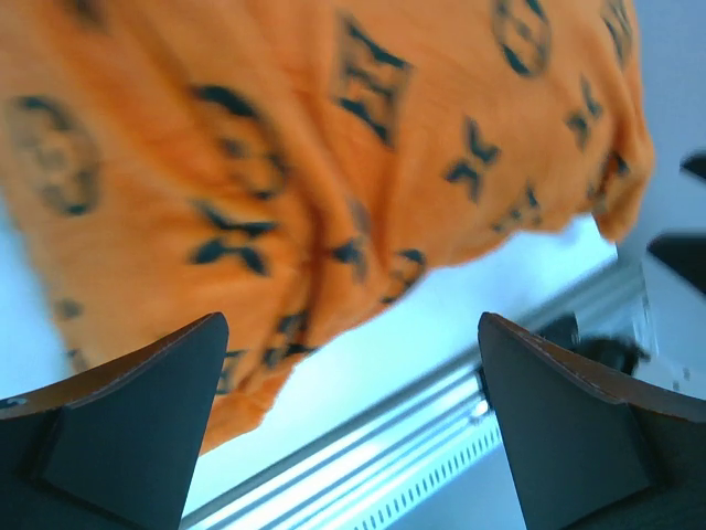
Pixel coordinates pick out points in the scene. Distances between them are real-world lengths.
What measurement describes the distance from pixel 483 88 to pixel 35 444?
0.966 feet

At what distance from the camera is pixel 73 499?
0.073 metres

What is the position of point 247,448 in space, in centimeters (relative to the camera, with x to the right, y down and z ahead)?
(-9.5, 17.4, 43.2)

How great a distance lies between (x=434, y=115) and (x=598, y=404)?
22.9 cm

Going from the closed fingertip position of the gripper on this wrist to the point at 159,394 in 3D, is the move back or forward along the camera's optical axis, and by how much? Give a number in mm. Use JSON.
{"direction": "back", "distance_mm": 47}

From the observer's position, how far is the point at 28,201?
260mm

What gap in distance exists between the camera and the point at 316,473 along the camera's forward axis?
1.522ft

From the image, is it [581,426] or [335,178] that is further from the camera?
[335,178]

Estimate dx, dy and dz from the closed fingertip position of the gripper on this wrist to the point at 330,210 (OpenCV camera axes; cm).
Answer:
(-0.6, -5.3, 10.3)

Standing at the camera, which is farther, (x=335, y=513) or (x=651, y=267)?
(x=651, y=267)

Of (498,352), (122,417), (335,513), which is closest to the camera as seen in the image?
(122,417)

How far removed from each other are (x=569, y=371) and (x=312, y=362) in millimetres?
380

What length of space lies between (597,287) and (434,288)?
1.065ft

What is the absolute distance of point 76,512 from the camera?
7.5cm

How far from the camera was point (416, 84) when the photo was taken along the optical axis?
26.1 centimetres

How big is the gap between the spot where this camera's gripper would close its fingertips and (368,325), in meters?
0.341

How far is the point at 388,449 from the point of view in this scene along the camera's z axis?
1.660 ft

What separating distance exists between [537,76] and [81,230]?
0.317 m

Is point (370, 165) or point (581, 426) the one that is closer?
point (581, 426)

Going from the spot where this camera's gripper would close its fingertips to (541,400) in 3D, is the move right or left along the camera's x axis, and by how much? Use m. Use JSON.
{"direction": "right", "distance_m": 0.048}

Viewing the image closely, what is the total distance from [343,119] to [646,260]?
69.4 cm

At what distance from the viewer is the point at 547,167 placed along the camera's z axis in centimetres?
33.3

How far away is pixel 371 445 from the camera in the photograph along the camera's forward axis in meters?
0.494

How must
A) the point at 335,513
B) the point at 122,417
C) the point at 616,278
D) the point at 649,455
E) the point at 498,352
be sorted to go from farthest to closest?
the point at 616,278 → the point at 335,513 → the point at 498,352 → the point at 122,417 → the point at 649,455

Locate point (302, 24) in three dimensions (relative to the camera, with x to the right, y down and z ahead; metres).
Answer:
(-0.021, -0.131, 0.228)

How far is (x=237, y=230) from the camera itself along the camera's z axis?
0.252 metres

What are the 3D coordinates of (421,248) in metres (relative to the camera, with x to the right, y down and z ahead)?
(0.055, -0.017, 0.303)
